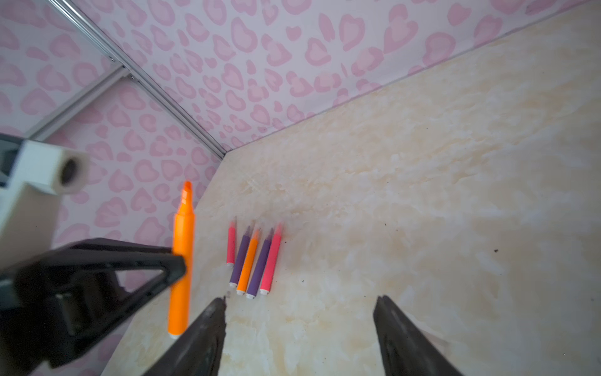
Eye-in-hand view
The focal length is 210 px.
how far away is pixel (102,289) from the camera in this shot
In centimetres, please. Approximately 15.9 cm.
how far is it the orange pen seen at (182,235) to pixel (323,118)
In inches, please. Approximately 18.7 in.
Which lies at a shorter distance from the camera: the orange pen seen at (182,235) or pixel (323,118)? The orange pen seen at (182,235).
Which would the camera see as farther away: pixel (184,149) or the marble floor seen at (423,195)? Pixel (184,149).
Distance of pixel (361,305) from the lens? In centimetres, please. Approximately 26.0 cm.
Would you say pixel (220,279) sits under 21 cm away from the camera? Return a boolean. False
